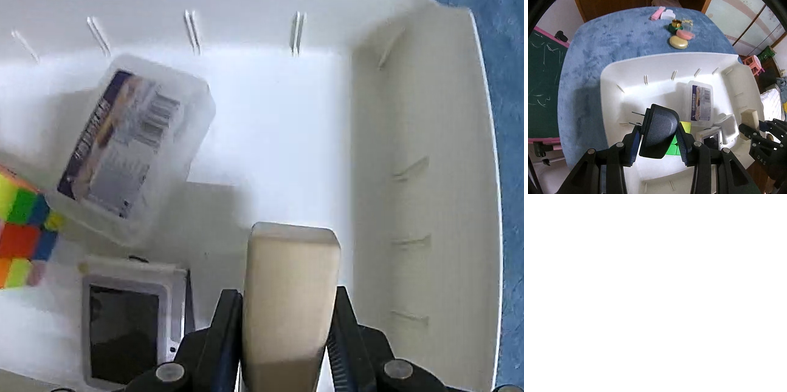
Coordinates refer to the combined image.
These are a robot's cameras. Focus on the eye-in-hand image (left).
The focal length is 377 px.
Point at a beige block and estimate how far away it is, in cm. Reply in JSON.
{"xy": [289, 309], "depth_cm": 8.6}
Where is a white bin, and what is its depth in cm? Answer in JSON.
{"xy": [437, 115], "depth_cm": 15.2}
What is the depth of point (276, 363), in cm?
9.0
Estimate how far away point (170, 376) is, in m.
0.07
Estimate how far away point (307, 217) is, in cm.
19.0
